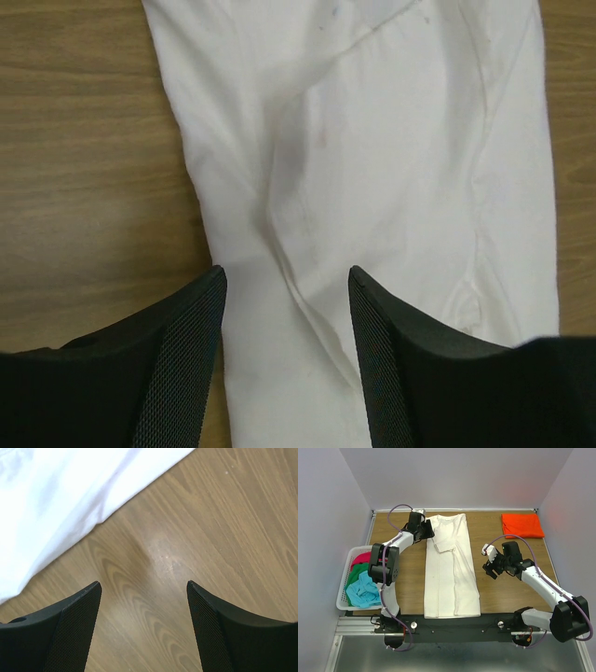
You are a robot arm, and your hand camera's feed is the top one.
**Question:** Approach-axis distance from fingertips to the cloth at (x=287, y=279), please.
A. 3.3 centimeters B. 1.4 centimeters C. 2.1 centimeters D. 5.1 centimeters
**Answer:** A. 3.3 centimeters

